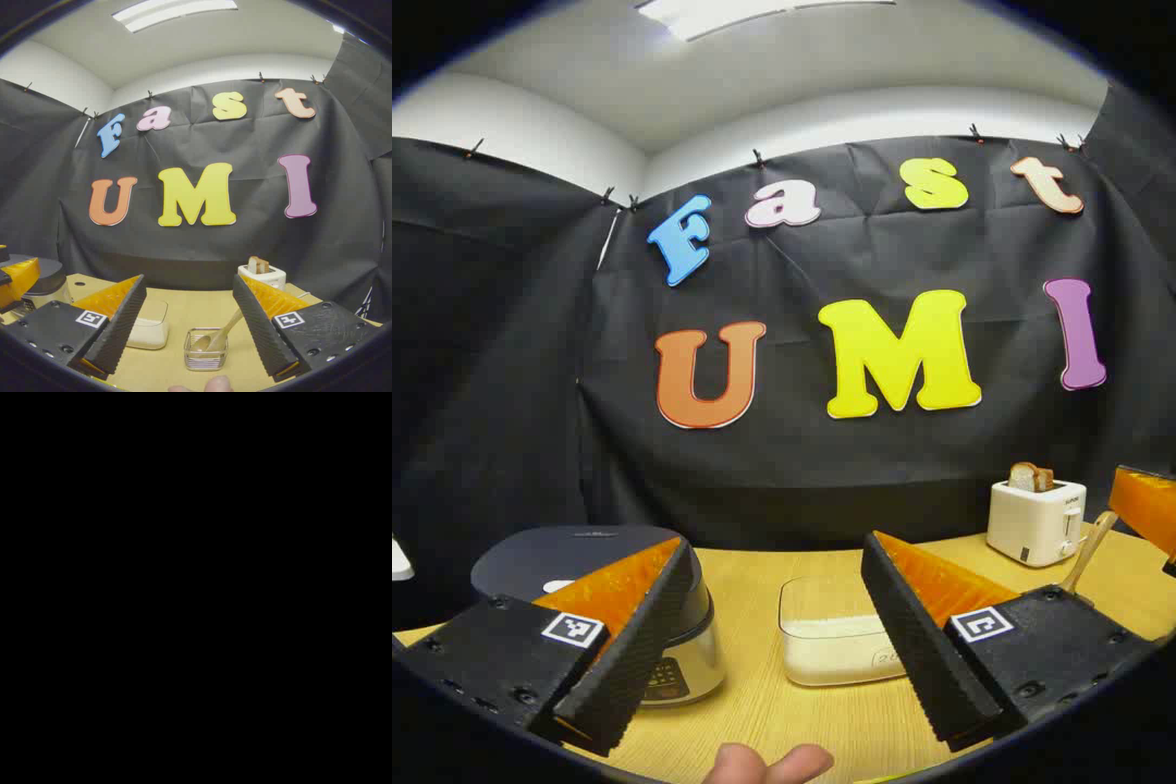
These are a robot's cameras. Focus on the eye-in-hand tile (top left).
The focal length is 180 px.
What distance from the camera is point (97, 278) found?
76.8cm

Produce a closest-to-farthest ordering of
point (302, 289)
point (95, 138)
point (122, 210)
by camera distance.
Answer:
point (302, 289) < point (122, 210) < point (95, 138)

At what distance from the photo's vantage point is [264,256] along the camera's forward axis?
2.143ft

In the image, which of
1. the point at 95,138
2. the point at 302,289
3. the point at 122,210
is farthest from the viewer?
the point at 95,138

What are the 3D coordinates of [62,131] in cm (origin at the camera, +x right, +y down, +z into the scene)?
(-104.2, -62.6, 103.3)

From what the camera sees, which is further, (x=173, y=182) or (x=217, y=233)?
(x=173, y=182)

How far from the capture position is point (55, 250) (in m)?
0.844

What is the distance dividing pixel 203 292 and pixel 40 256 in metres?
1.034

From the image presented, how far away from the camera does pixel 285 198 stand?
0.656 meters

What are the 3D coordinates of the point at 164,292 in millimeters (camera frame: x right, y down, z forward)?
(-137, 477, 667)

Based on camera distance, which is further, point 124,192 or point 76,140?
point 76,140

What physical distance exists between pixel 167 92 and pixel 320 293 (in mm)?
1628

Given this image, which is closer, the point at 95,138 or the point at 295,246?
the point at 295,246

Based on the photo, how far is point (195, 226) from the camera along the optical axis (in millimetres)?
736

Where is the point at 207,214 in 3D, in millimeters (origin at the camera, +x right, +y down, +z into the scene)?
(49, 84, 734)

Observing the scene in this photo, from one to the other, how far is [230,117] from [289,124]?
31.2 cm

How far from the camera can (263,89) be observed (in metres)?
0.856

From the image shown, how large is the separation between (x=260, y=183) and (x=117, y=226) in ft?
2.326

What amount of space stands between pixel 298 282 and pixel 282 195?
1.469 ft

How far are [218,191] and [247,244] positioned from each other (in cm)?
27.5

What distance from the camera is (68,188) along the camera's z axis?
100.7 centimetres

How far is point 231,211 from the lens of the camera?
71.2cm

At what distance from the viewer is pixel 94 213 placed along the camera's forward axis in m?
0.891
